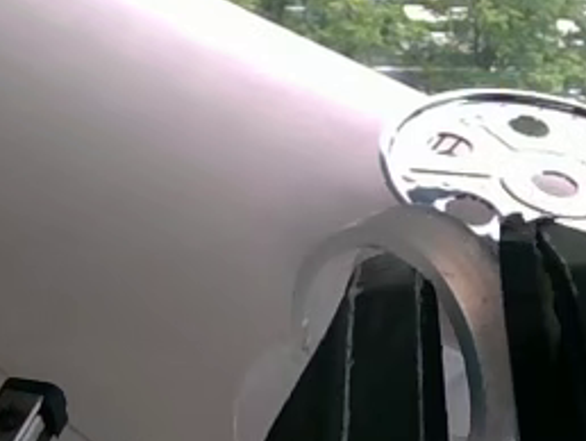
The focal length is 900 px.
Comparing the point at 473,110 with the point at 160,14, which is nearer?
the point at 473,110

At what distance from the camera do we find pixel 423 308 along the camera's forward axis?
81mm

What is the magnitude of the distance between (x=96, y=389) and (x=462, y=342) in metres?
0.339

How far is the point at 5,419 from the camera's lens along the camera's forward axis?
0.598ft

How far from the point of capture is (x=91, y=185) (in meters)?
0.531

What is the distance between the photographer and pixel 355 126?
0.635m

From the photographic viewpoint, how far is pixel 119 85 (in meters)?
0.635

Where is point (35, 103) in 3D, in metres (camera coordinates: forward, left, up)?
(0.598, 0.167, 0.076)

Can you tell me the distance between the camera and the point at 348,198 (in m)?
0.553

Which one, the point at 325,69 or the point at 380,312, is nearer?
the point at 380,312

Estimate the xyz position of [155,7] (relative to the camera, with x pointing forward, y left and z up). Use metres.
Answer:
(0.754, 0.113, 0.176)

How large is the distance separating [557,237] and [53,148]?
502mm

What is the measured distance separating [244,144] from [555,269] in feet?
1.699

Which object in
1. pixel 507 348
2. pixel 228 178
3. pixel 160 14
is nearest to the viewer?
pixel 507 348

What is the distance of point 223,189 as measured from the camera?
0.546m

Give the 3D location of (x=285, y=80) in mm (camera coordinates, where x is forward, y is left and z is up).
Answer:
(681, 5, 106)

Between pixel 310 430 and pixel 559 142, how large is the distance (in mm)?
521

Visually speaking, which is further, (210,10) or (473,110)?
(210,10)

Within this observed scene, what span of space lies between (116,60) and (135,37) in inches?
1.70

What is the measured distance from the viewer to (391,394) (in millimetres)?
70

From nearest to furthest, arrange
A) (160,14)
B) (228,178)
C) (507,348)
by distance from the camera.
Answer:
(507,348)
(228,178)
(160,14)

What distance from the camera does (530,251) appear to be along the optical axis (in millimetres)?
88

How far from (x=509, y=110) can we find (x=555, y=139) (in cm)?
3.6
